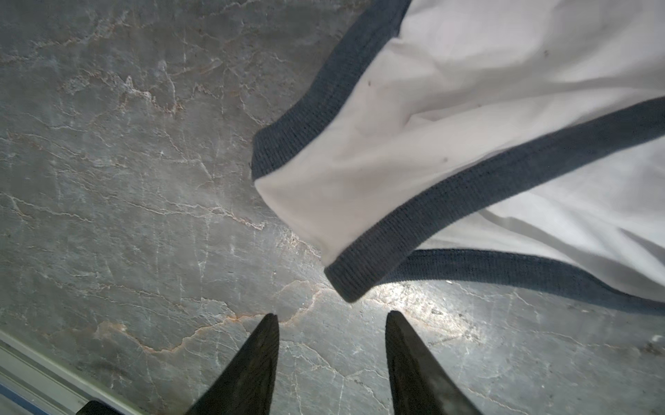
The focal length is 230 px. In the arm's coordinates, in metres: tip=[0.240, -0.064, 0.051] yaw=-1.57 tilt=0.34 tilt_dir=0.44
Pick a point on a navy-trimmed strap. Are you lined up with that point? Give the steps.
Navy-trimmed strap: pixel (285, 137)
Spot straight below the gripper: (339, 297)
Gap right in the picture ≈ -0.030 m
Gap up in the picture ≈ 0.077 m
Picture right, in the arm's axes = (cos(yaw), sin(yaw)) = (cos(-1.57), sin(-1.57)) = (0.001, -1.000)
Picture up, in the arm's axes = (-sin(yaw), cos(yaw)) = (1.000, 0.001)
Move = gap right * picture right + gap up * picture up = -0.030 * (0.001, -1.000) + 0.077 * (1.000, 0.001) = (0.077, 0.030) m
New position = tip + move = (0.240, -0.064) + (0.077, 0.030) = (0.317, -0.034) m
Length of the move = sqrt(0.077^2 + 0.030^2) = 0.083 m
Lined up (within 0.02 m)? 0.083 >= 0.02, so no
